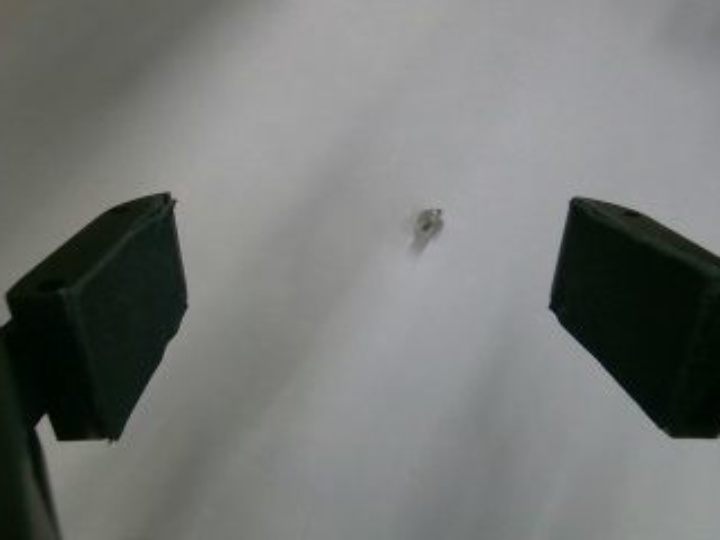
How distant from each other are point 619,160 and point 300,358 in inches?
5.94

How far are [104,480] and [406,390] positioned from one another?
0.092 m

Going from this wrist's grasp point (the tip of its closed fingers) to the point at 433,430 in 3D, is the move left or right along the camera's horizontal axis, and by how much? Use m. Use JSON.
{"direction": "right", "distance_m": 0.022}

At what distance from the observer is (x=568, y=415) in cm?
16.7

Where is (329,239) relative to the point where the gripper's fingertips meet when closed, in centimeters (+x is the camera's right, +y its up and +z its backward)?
(-1.1, 0.6, -5.9)

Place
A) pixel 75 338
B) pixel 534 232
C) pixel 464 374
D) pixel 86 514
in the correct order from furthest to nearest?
pixel 534 232
pixel 464 374
pixel 86 514
pixel 75 338

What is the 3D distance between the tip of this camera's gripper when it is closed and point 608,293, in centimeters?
4.9

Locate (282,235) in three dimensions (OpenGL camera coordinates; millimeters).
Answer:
(-26, 12, -164)

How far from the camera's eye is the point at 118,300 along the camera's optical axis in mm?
77

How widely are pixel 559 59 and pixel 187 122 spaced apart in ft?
0.509

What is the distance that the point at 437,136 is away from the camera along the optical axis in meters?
0.187

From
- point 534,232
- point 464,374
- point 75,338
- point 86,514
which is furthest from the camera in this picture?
point 534,232

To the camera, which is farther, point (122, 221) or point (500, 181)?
point (500, 181)

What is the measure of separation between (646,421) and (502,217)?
0.284ft

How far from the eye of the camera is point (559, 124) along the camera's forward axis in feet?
0.655

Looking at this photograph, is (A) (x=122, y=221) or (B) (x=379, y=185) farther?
(B) (x=379, y=185)

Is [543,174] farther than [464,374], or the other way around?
[543,174]

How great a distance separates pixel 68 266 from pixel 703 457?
0.662 ft

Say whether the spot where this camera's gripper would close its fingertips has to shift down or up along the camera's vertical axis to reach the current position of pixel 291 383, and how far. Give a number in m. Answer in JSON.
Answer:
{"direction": "down", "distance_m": 0.040}

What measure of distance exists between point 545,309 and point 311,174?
0.315ft

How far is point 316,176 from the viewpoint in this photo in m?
0.172

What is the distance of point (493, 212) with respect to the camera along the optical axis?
18.2cm

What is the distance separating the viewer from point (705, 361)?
0.075m

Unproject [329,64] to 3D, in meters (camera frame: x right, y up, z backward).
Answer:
(-0.012, 0.079, -0.186)

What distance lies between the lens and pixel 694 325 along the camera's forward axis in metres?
0.074

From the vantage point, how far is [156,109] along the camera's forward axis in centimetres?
16.8

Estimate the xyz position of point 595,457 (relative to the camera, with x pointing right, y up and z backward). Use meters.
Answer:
(0.078, -0.062, -0.164)
